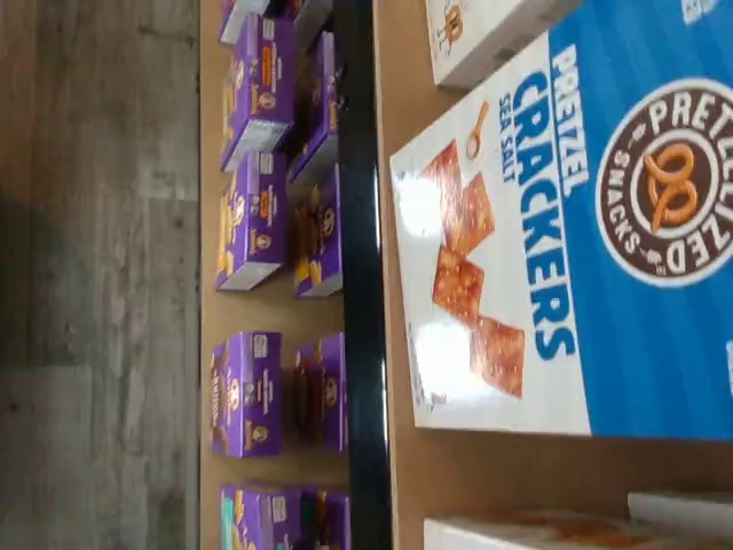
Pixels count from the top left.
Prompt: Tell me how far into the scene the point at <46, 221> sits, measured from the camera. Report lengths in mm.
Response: ~977 mm

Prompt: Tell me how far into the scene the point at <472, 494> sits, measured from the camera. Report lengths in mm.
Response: ~351 mm

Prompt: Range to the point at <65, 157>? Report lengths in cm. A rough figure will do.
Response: ~100 cm

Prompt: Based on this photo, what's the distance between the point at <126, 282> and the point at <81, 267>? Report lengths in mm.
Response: ~62 mm

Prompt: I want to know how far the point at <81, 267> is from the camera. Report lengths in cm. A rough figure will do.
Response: ~98 cm

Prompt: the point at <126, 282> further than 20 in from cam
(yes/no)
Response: yes

